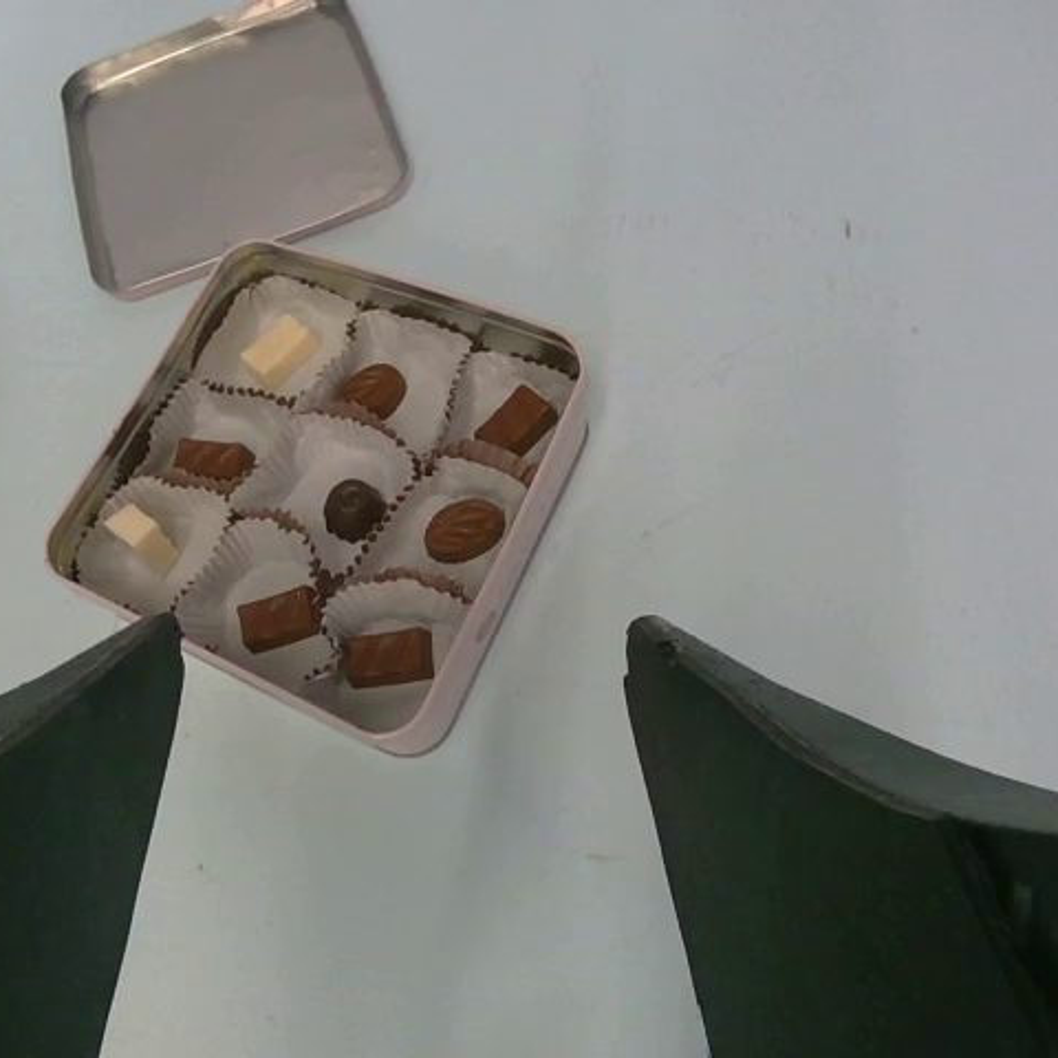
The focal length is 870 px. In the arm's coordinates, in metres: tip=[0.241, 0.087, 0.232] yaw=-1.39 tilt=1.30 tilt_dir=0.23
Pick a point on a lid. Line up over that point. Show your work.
Lid: at (243, 126)
Where the gripper would land: (510, 786)
Error right in the picture ≈ -0.135 m
Error up in the picture ≈ 0.375 m
Picture right, in the arm's axes = (cos(yaw), sin(yaw)) = (cos(-1.39), sin(-1.39)) = (0.180, -0.984)
Picture up, in the arm's axes = (-sin(yaw), cos(yaw)) = (0.984, 0.180)
Move = error right × picture right + error up × picture up = -0.135 × (0.180, -0.984) + 0.375 × (0.984, 0.180) = (0.345, 0.200) m
Target = tip + move = (0.241, 0.087) + (0.345, 0.200) = (0.586, 0.287) m
Distance to move = √(0.345² + 0.200²) = 0.399 m
Lined up to begin with (within 0.02 m)? 0.399 ≥ 0.02, so no
